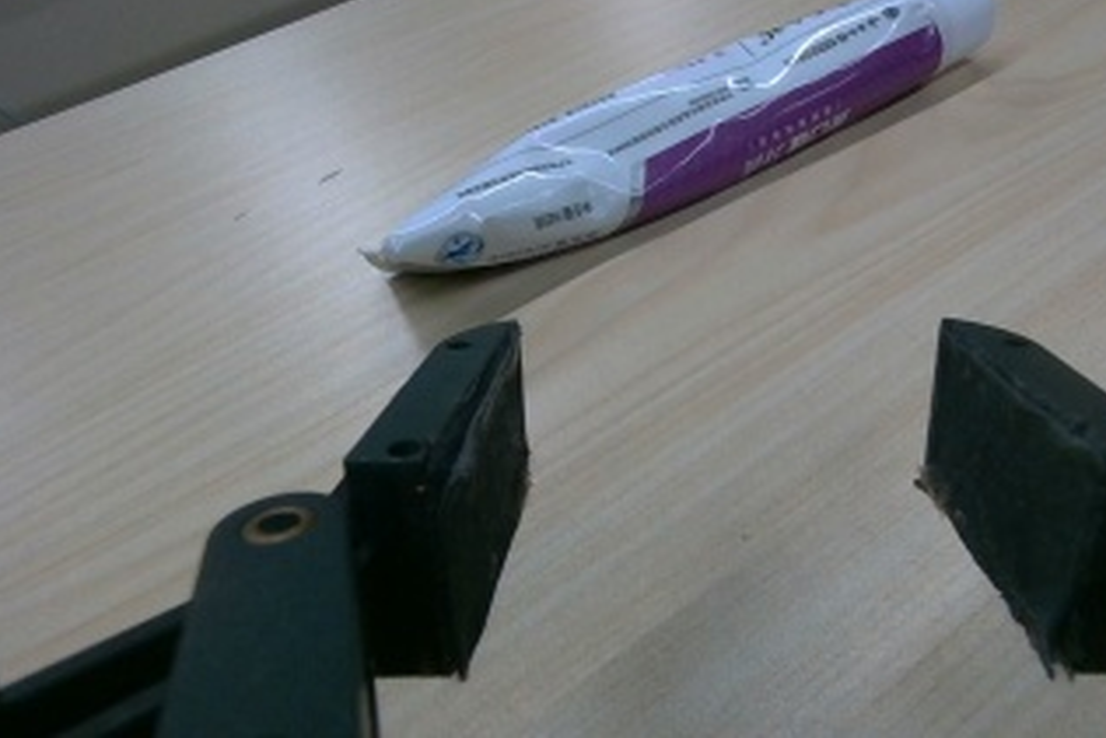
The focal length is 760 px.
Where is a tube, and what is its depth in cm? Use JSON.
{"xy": [698, 117], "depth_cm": 20.5}
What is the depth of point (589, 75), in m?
0.29
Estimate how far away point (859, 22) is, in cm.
21.6
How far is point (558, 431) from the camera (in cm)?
16.3
